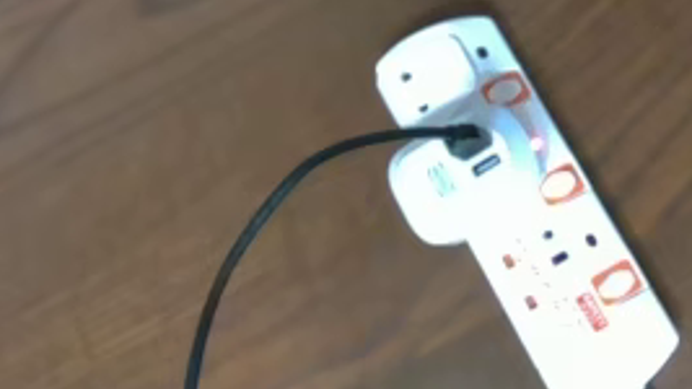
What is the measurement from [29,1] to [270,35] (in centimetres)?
16.4

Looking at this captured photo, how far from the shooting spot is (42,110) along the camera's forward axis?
533 mm

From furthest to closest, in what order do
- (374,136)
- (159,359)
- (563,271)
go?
(159,359) > (374,136) > (563,271)

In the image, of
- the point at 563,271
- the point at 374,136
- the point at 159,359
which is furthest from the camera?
the point at 159,359

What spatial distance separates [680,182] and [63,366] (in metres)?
0.355

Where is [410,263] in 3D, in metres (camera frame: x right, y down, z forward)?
(0.035, 0.036, 0.443)

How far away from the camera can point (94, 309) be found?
50.6 cm

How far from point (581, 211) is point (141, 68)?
272mm

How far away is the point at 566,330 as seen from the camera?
39.1 centimetres

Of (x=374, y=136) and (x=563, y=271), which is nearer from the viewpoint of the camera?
(x=563, y=271)

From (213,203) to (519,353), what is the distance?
0.620 feet

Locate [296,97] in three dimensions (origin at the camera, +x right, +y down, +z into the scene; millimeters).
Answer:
(-25, -54, 476)

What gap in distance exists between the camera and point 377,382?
1.453ft

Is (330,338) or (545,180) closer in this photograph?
(545,180)

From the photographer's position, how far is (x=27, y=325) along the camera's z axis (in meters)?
0.520

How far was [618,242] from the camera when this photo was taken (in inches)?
15.39

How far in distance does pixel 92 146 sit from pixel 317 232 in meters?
0.151

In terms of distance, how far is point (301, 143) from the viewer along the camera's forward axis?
472 millimetres

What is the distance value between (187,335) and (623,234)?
0.794 feet

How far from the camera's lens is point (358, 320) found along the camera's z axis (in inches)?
17.71

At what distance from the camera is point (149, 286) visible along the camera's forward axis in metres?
0.495

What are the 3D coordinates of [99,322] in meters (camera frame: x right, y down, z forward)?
(-0.135, 0.071, 0.504)

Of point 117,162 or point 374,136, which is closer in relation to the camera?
point 374,136
